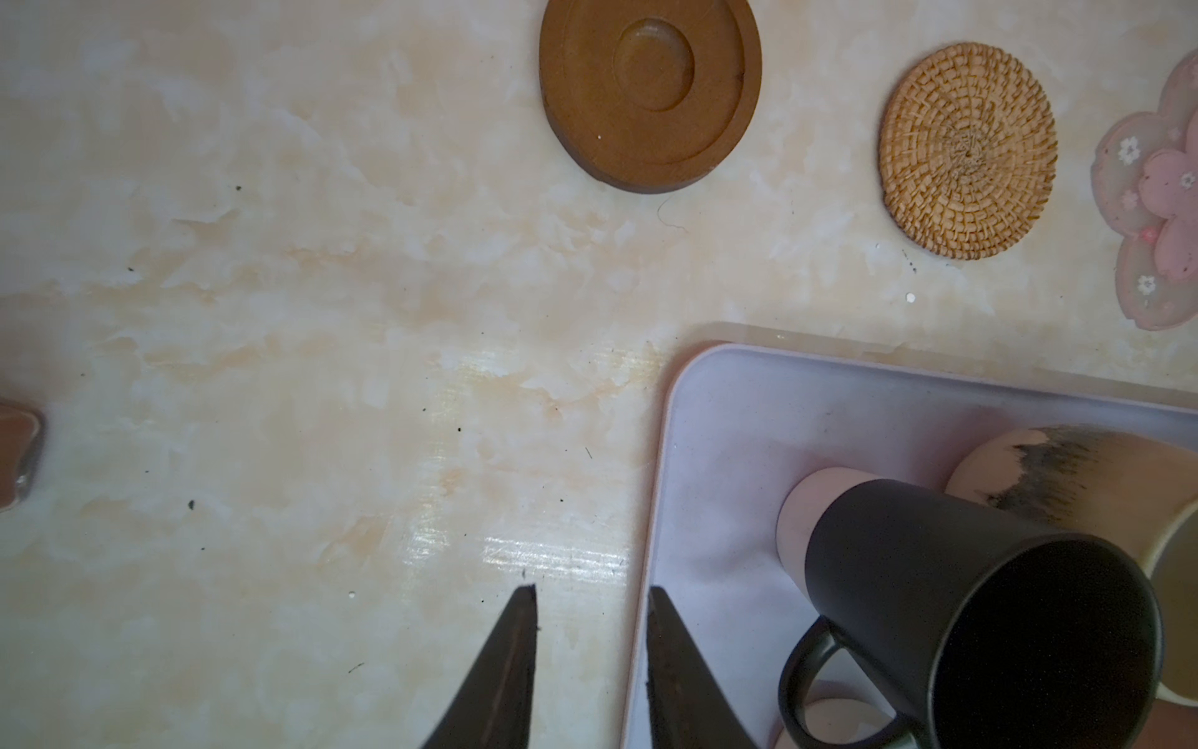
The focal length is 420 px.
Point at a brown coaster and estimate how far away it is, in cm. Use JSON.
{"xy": [651, 68], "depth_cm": 20.6}
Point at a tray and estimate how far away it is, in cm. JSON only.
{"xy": [771, 414], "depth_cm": 22.7}
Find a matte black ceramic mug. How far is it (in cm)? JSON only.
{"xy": [996, 617], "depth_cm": 17.4}
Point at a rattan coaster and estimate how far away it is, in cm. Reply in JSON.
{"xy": [967, 146], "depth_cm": 22.9}
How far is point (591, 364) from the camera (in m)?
0.217
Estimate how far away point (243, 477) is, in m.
0.200
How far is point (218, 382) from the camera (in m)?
0.196
